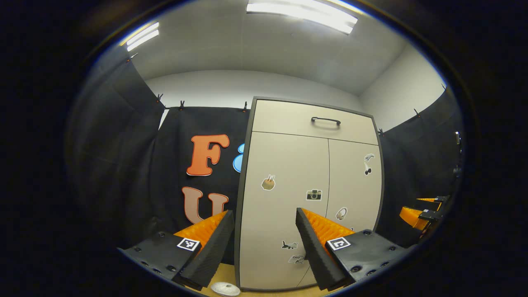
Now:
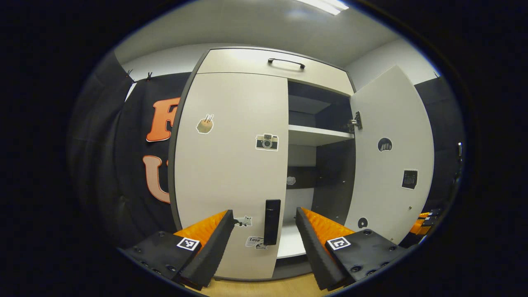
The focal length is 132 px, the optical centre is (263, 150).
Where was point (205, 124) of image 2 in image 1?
[268, 182]
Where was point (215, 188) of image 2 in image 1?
[274, 228]
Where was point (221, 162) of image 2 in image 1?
[281, 210]
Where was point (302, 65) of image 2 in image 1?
[337, 122]
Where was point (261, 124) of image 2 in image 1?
[310, 182]
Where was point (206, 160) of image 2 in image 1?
[269, 209]
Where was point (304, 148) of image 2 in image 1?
hidden
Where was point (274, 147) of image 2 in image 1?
[319, 198]
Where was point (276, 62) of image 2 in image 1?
[318, 120]
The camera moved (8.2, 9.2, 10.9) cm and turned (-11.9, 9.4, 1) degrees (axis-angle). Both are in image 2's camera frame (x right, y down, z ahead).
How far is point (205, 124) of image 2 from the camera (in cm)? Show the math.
In image 1: (268, 182)
Lens distortion: too large to triangulate
Depth: about 26.5 cm
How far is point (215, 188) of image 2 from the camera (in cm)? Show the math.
In image 1: (274, 228)
Lens distortion: too large to triangulate
Depth: about 25.5 cm
